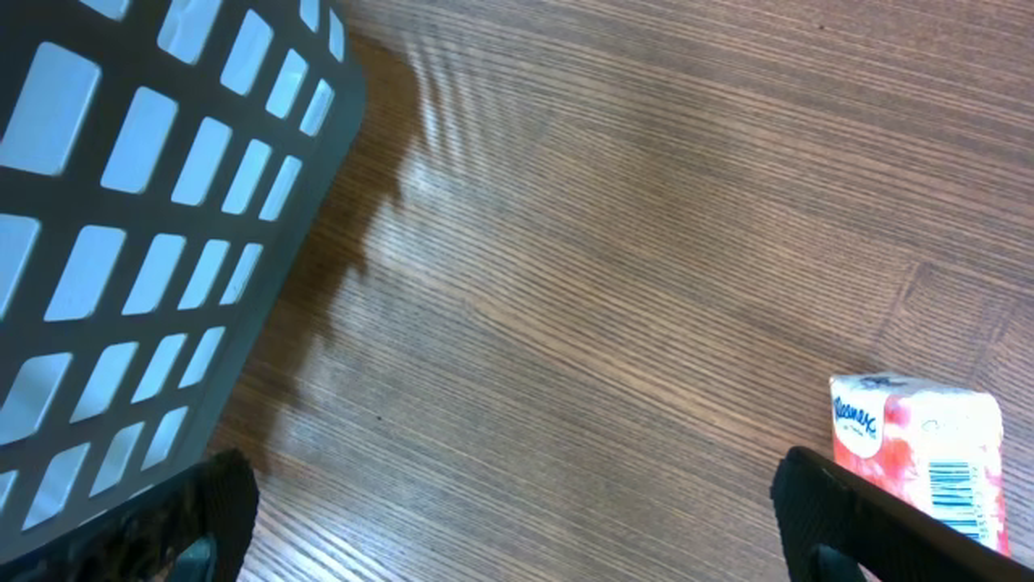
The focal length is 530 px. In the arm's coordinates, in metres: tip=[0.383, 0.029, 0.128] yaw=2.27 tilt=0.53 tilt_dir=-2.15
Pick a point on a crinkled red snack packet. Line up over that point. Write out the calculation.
Crinkled red snack packet: pixel (916, 427)
Going straight down, the gripper lands at: (568, 385)
Gap right in the image: about 0.113 m
Gap up in the image: about -0.004 m
Image right, in the arm's axes = (cos(yaw), sin(yaw)) = (cos(2.27), sin(2.27)) = (-0.644, 0.765)
Image up, in the arm's axes = (-sin(yaw), cos(yaw)) = (-0.765, -0.644)
Move = gap right * image right + gap up * image up = 0.113 * (-0.644, 0.765) + (-0.004) * (-0.765, -0.644) = (-0.070, 0.089) m
New position = tip + move = (0.383, 0.029) + (-0.070, 0.089) = (0.313, 0.118) m
Distance to move = sqrt((-0.070)^2 + 0.089^2) = 0.113 m
Lined up before the move (within 0.02 m)? 0.113 >= 0.02, so no
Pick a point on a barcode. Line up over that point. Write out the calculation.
Barcode: pixel (954, 476)
Going straight down, the gripper lands at: (568, 385)
Gap right in the image: about 0.122 m
Gap up in the image: about -0.018 m
Image right, in the arm's axes = (cos(yaw), sin(yaw)) = (cos(2.27), sin(2.27)) = (-0.644, 0.765)
Image up, in the arm's axes = (-sin(yaw), cos(yaw)) = (-0.765, -0.644)
Move = gap right * image right + gap up * image up = 0.122 * (-0.644, 0.765) + (-0.018) * (-0.765, -0.644) = (-0.065, 0.105) m
New position = tip + move = (0.383, 0.029) + (-0.065, 0.105) = (0.318, 0.134) m
Distance to move = sqrt((-0.065)^2 + 0.105^2) = 0.123 m
Lined up before the move (within 0.02 m)? 0.123 >= 0.02, so no
